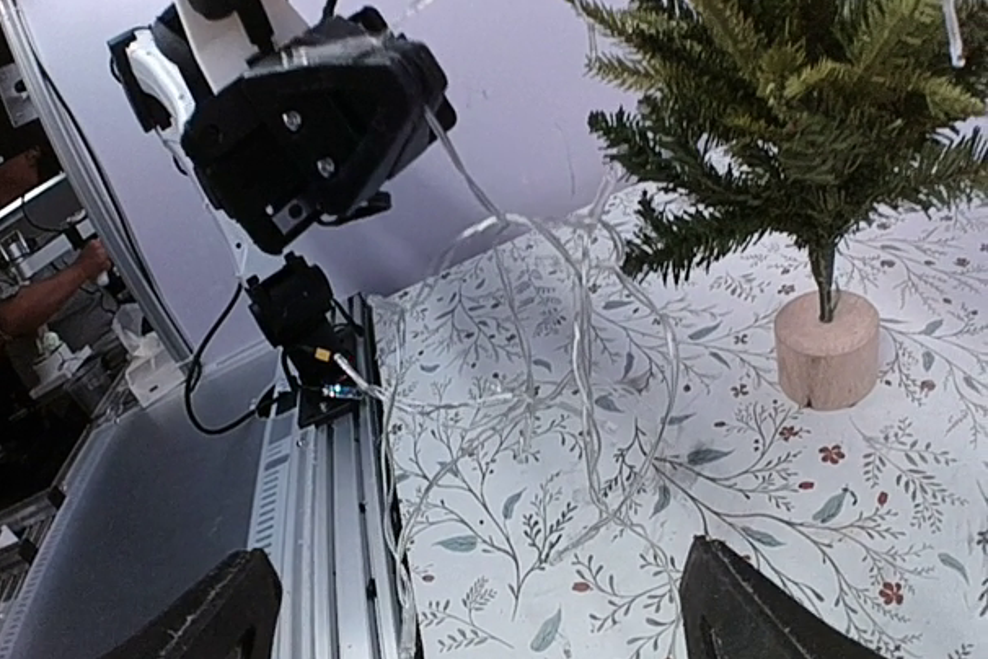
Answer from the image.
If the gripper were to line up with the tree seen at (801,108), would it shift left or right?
right
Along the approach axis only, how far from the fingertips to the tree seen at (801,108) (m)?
0.145 m
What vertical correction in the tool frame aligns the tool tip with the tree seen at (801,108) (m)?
0.076 m up
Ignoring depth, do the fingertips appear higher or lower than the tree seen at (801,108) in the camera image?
lower
